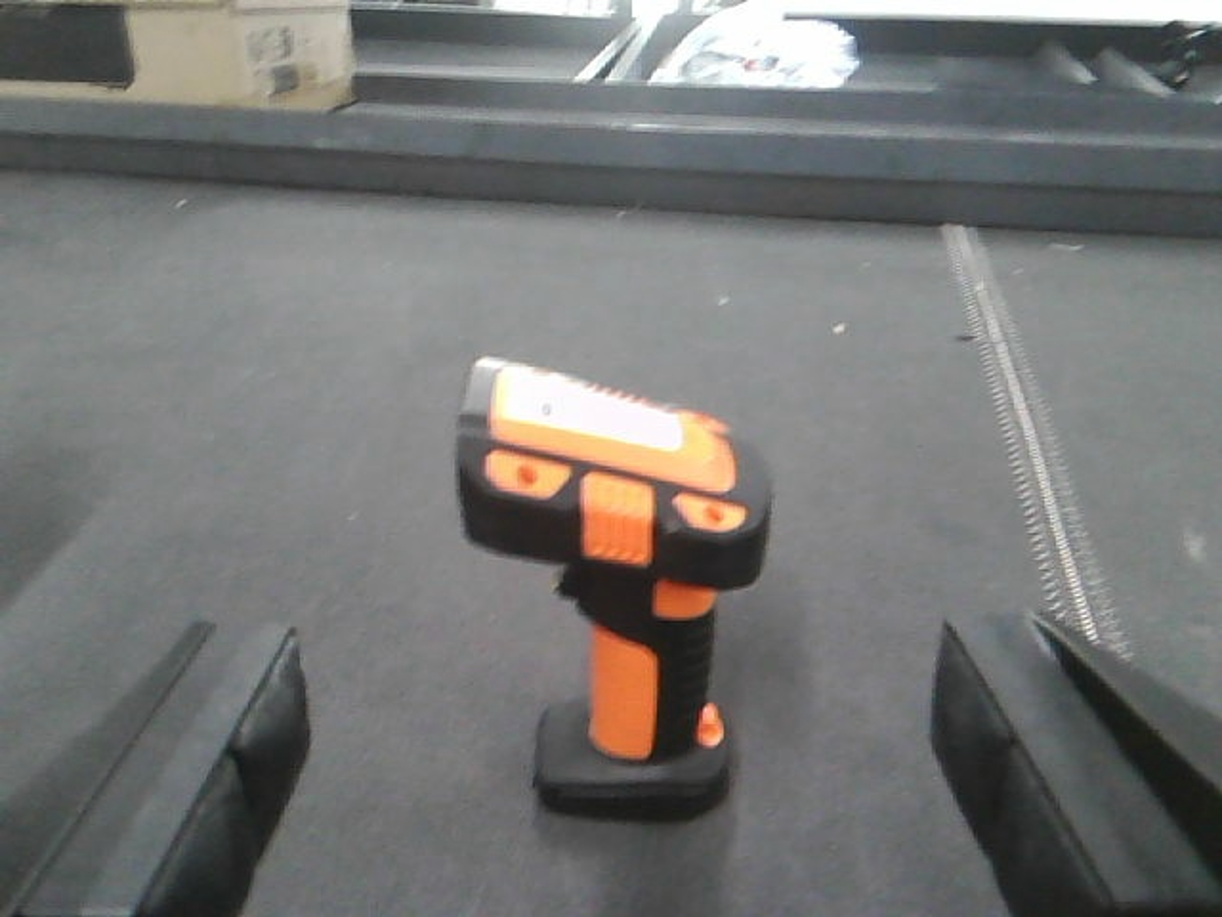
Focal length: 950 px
In image terms, the vertical direction the label @ <545, 400> must move to reach the metal zip-like strip @ <1075, 593> is down.
In this picture, the large cardboard box @ <197, 52> is positioned, with respect to the metal zip-like strip @ <1075, 593>, to the left.
Moving the label @ <545, 400> over to the metal zip-like strip @ <1075, 593> requires a horizontal shift in the frame to the right.
Judged by distance to the camera, the large cardboard box @ <197, 52> versus the label @ <545, 400> is farther.
Distance to the camera of the label @ <545, 400>, compared with the metal zip-like strip @ <1075, 593>: closer.
Toward the large cardboard box @ <197, 52>, the metal zip-like strip @ <1075, 593> must move in the image in this vertical direction: up.
